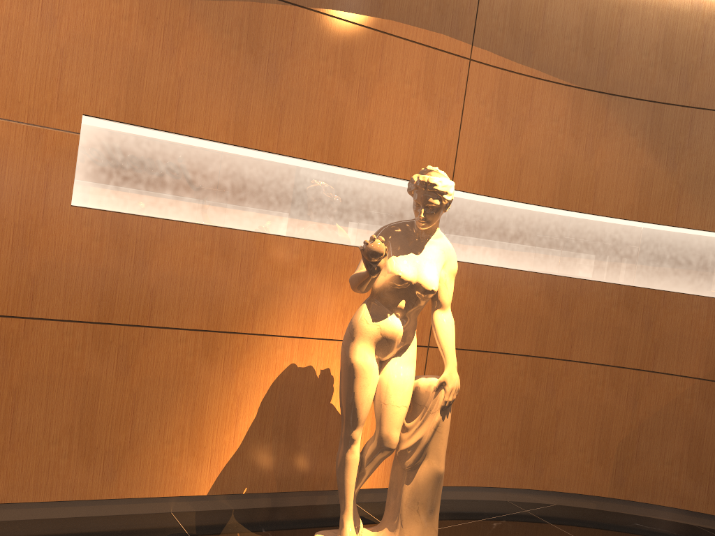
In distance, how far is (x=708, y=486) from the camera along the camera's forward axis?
3.87 m

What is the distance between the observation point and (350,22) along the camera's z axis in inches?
127

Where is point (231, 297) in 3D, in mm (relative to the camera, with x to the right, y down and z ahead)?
(-627, 148, 3078)

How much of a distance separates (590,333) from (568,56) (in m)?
1.70

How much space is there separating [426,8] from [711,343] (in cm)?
267

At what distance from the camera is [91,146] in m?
2.76

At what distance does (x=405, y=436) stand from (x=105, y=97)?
2059mm

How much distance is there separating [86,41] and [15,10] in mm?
285

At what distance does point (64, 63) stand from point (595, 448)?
11.9 ft

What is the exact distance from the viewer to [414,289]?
275 cm

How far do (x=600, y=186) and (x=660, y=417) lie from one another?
4.92 ft

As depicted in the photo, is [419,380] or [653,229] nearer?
[419,380]

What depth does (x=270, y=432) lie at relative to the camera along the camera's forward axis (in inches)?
127

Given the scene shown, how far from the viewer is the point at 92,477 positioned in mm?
2878

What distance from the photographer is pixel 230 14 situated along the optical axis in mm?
2958

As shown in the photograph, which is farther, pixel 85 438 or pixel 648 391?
pixel 648 391

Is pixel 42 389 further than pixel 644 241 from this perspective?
No

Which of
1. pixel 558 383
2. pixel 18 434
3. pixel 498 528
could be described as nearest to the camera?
pixel 18 434

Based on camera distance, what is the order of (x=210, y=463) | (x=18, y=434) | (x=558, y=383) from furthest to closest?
(x=558, y=383), (x=210, y=463), (x=18, y=434)

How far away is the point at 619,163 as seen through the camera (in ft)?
12.6

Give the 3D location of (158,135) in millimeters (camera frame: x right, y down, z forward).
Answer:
(-926, -614, 2875)

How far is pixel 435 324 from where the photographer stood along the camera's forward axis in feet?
9.31

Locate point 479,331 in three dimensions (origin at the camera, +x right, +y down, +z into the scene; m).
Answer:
(0.73, 0.38, 3.70)
